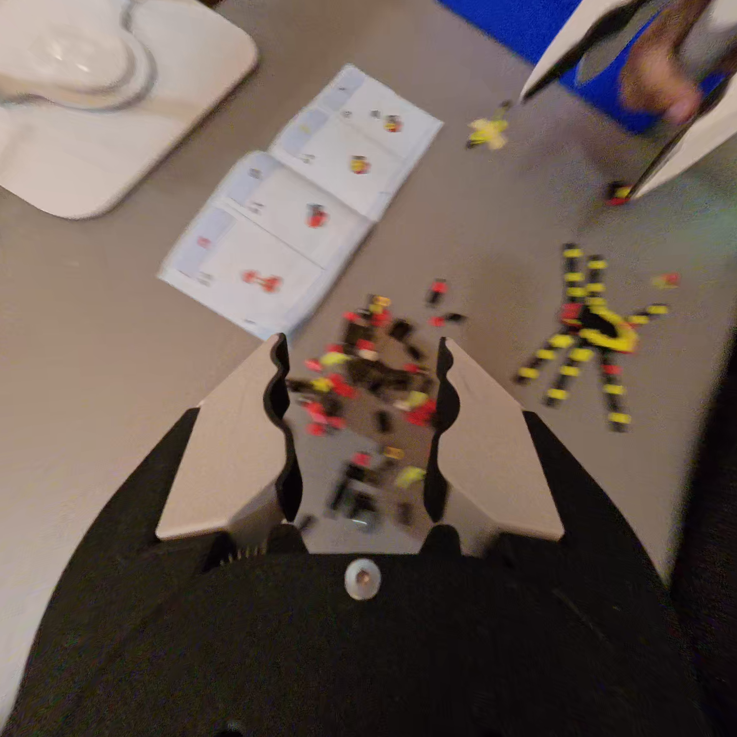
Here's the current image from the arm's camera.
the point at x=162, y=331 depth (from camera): 21.4 cm
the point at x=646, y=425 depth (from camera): 27.1 cm
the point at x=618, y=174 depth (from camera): 32.5 cm
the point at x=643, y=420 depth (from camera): 27.2 cm
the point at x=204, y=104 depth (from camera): 25.0 cm
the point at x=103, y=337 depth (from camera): 20.6 cm
